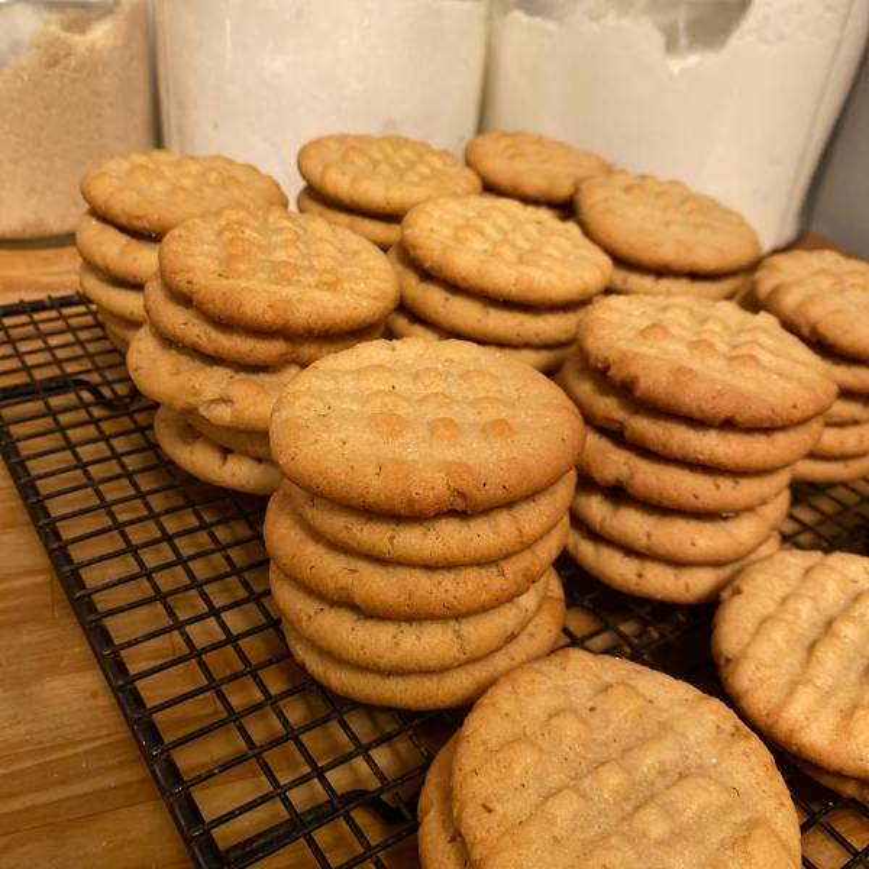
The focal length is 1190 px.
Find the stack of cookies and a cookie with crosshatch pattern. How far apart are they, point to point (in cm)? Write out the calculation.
Stack of cookies: at (419, 519), depth ≈ 26.2 cm
Cookie with crosshatch pattern: at (423, 429), depth ≈ 27.0 cm
Gap in the image plane ≈ 2.0 cm
Depth gap = 27.0 - 26.2 = 0.8 cm
Straight-line distance = sqrt(gap in the image plane^2 + depth gap^2) = sqrt(2.0^2 + 0.8^2) = 2.2 cm
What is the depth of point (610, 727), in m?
0.259
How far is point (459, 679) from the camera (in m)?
0.279
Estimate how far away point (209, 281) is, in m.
0.302
